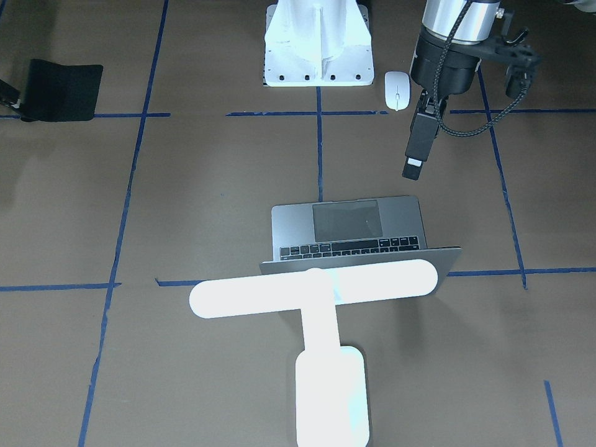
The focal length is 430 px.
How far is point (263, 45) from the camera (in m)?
1.06
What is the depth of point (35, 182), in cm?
89.2
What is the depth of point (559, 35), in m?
1.14
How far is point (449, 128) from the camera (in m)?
1.00
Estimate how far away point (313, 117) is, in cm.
99.3
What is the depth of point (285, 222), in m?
0.87
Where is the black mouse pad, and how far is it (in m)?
(54, 92), 0.979 m
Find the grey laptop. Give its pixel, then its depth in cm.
(309, 236), 86.0 cm
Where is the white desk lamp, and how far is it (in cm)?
(333, 380), 43.5 cm
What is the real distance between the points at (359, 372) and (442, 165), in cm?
48.3
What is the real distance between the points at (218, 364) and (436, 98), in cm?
57.9
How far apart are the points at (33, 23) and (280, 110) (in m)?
0.68
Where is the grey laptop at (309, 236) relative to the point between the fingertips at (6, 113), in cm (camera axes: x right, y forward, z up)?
63.2, -3.0, -25.3
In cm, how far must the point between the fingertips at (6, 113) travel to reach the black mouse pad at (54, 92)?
12.0
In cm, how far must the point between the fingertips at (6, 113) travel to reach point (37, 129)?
6.4
